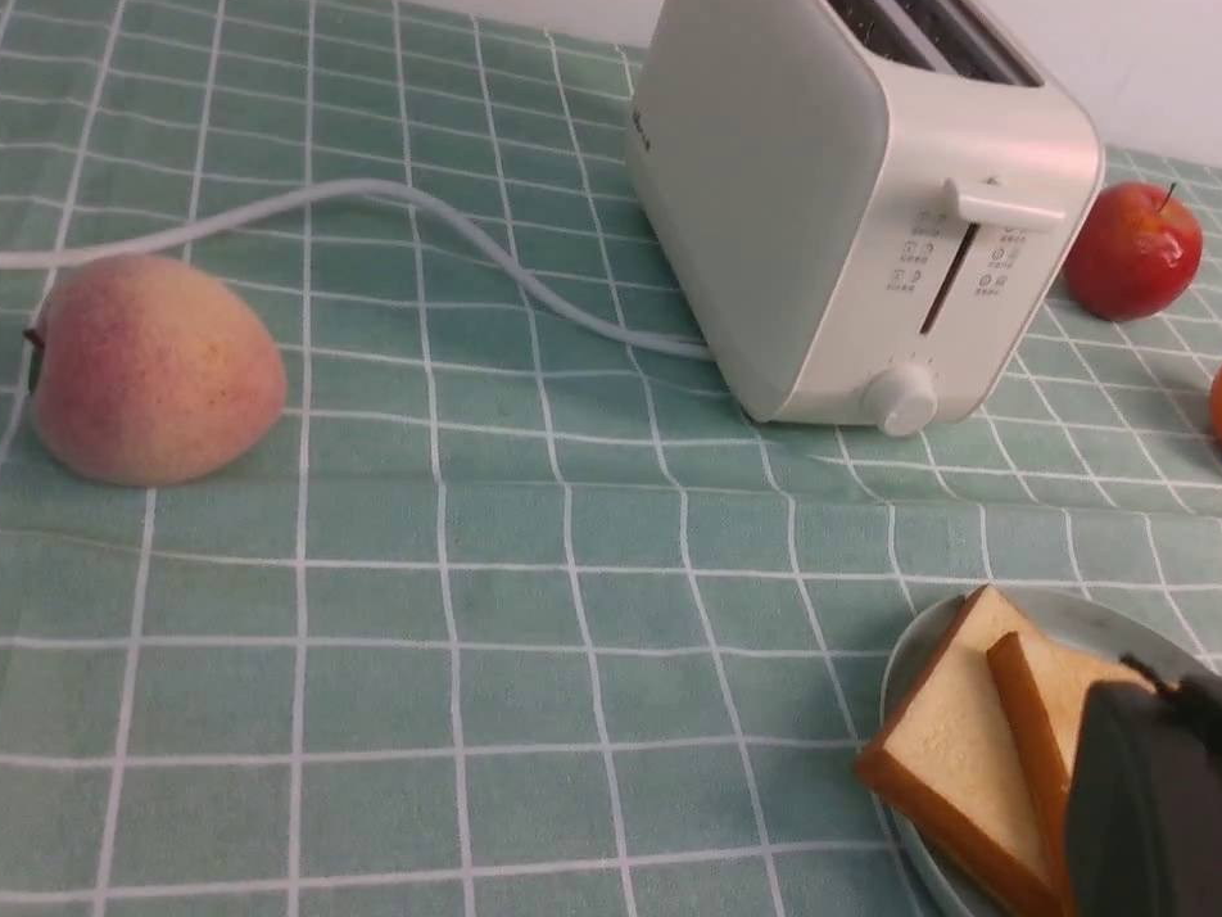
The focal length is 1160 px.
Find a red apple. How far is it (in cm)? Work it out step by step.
Position in the image: (1135, 253)
Endpoints: (1104, 318), (1173, 185)
Apparent span = √((1173 − 1104)² + (318 − 185)²) = 150 px
Real span ≈ 8.6 cm
Distance = focal length × real span / apparent span = 1160 × 8.6 / 150 = 66.5 cm
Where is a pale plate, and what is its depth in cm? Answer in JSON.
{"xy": [1072, 617], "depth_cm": 49.3}
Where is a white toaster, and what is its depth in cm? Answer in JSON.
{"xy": [828, 211], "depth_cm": 44.1}
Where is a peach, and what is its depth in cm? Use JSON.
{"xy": [154, 370], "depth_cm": 35.5}
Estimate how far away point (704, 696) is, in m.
0.416
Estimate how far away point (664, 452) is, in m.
0.500
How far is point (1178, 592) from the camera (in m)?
0.540
